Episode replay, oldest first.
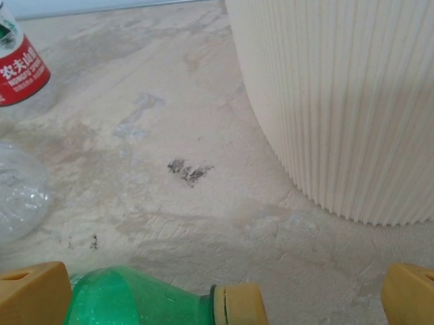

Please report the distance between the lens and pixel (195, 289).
0.162 m.
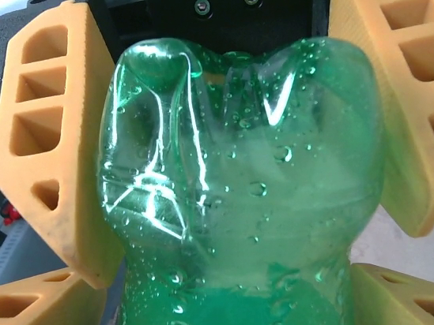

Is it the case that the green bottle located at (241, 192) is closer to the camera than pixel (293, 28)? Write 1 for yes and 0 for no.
1
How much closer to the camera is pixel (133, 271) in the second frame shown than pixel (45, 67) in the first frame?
0.222 m.
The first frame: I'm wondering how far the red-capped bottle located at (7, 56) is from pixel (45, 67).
0.039 m.
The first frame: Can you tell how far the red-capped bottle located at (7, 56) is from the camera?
0.251 m.
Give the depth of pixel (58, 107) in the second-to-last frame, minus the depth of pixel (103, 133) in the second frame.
0.236 m.
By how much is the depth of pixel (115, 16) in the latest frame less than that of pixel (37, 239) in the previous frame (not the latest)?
0.090 m.
